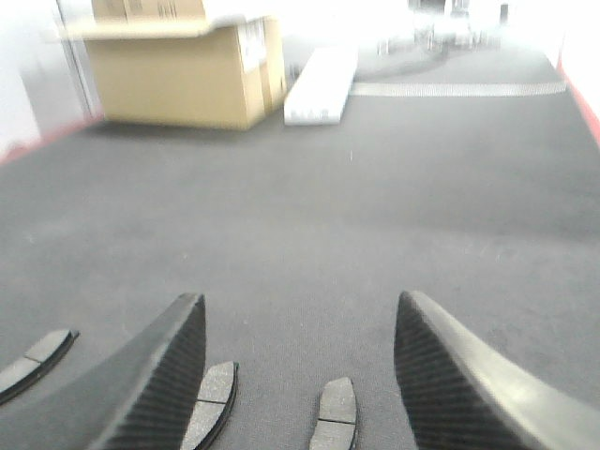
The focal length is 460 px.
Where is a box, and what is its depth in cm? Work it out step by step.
Position in the image: (165, 72)
Edge pixels: (95, 77), (284, 72)
Apparent size = √((284 - 95)² + (77 - 72)²) = 189 px
Physical size ≈ 50.3 cm
Depth = focal length · physical size / apparent size = 460 · 50.3 / 189 = 122.4 cm
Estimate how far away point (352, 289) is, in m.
0.57
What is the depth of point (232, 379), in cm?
45.2
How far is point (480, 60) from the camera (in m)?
1.58
